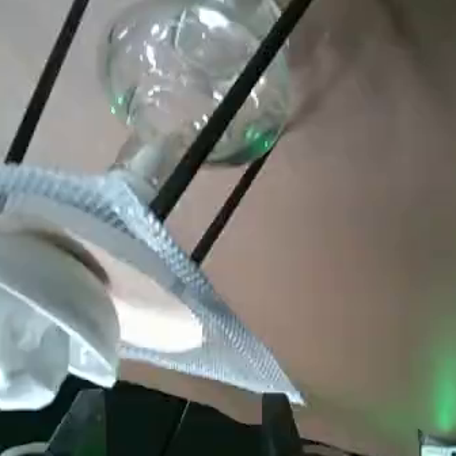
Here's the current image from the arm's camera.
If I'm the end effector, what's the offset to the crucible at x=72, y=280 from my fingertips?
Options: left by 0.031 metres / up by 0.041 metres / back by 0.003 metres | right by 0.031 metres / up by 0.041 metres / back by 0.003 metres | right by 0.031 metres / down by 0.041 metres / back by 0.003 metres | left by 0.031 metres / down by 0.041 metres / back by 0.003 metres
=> left by 0.031 metres / up by 0.041 metres / back by 0.003 metres
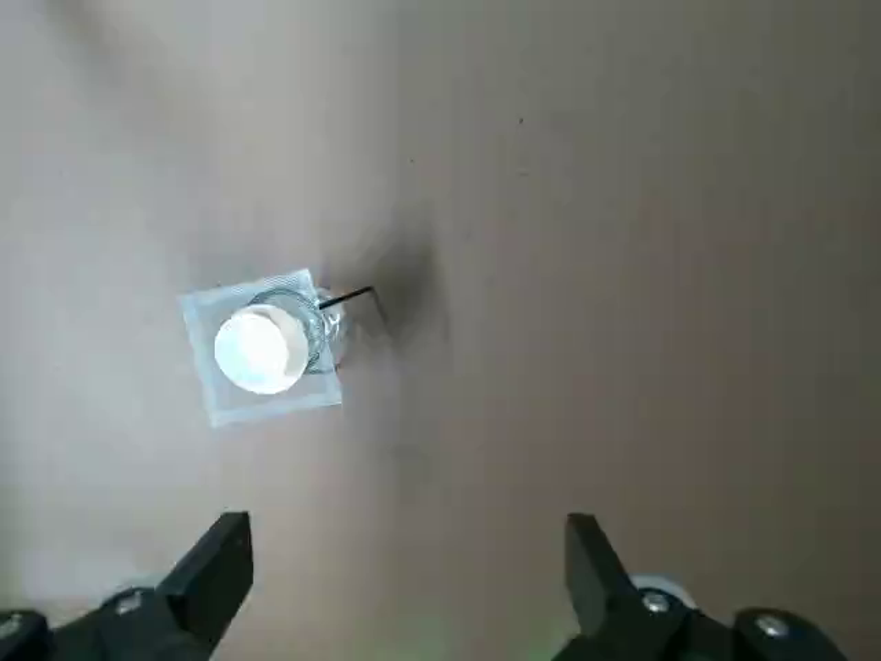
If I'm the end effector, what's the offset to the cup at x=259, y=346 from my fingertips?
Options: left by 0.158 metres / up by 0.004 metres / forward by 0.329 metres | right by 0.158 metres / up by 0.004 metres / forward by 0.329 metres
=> left by 0.158 metres / up by 0.004 metres / forward by 0.329 metres
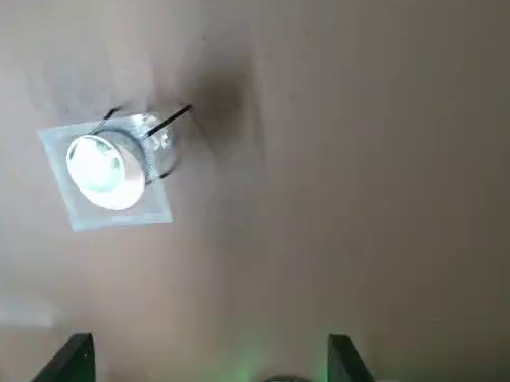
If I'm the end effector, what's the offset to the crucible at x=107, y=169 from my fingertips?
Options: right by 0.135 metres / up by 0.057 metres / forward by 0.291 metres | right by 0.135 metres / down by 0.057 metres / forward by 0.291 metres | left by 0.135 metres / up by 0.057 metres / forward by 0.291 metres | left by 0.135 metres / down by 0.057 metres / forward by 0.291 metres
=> left by 0.135 metres / up by 0.057 metres / forward by 0.291 metres
